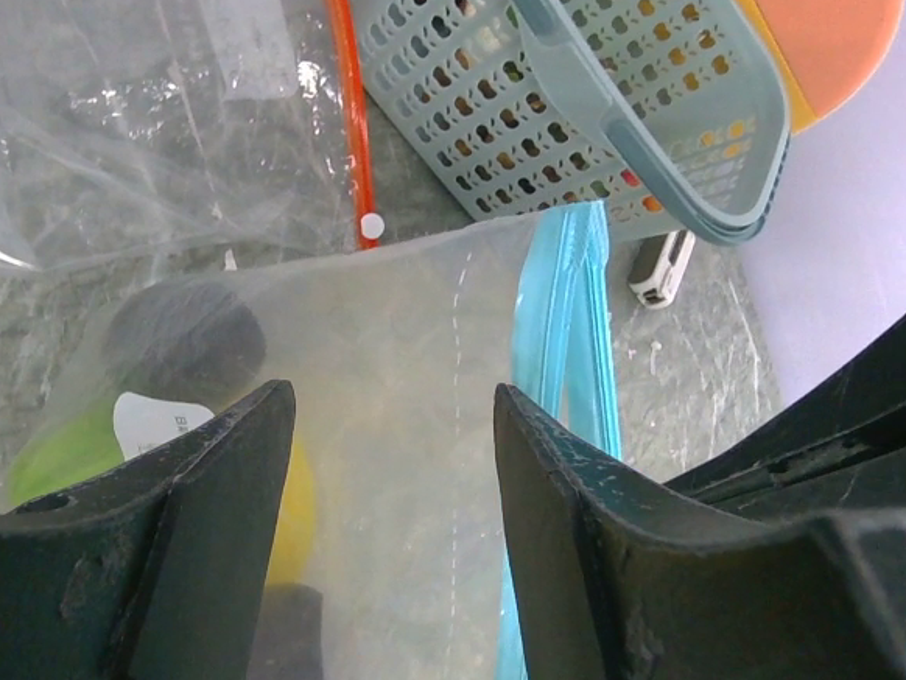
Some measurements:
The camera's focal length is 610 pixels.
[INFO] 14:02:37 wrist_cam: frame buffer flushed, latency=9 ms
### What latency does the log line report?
The log line reports a latency of 9 ms.

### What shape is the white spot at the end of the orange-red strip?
Round, like a small disc.

### Along the approach vector, what's the offset from the TCP to the orange zip located at (349,101)? In m, please. Answer in a sentence.
The approach-axis offset between the TCP and the orange zip located at (349,101) is 0.27 metres.

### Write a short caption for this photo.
Two dark gripper fingers reach over clear zip bags on a grey surface, with a plastic basket nearby.

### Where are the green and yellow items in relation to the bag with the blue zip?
They are inside the bag with the blue zip.

### aligned with the orange zip located at (349,101) within 0.04 metres?
Nope

